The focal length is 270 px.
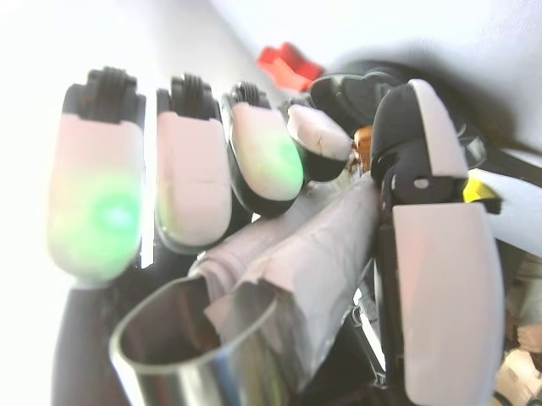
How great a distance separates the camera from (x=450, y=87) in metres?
0.16

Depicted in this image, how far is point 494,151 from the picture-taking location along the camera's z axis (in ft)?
0.62
